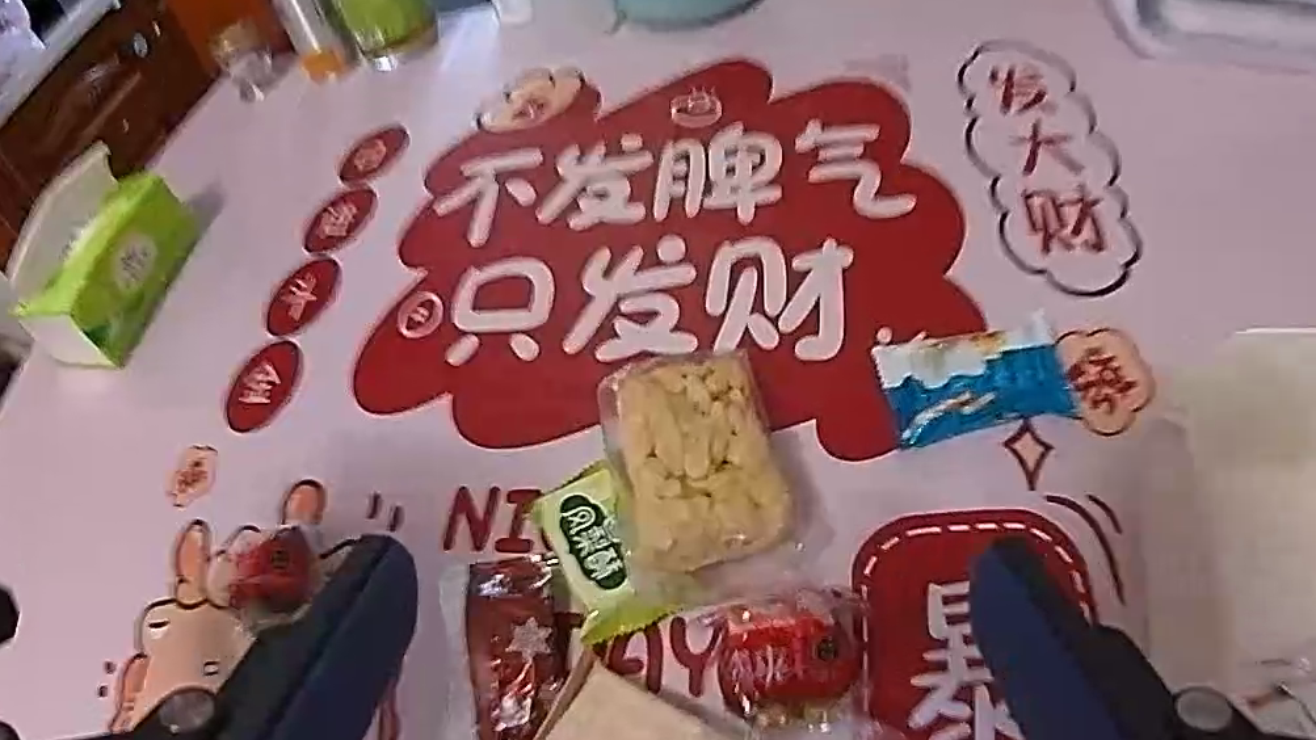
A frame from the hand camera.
For the green packet near 591,547 versus the blue-white packet near 974,391 in the camera frame, the vertical direction is down.
In image terms, the vertical direction the blue-white packet near 974,391 must move to reach the dark red packet near 505,655 is down.
Which way the green packet near 591,547 moves to reach the blue-white packet near 974,391, left or right in the image: right.
In this photo, the way the blue-white packet near 974,391 must go, left or right, to reach the pale cracker pack near 703,455 is left.
from the camera's view, the dark red packet near 505,655 is, relative to the pale cracker pack near 703,455, on the left.
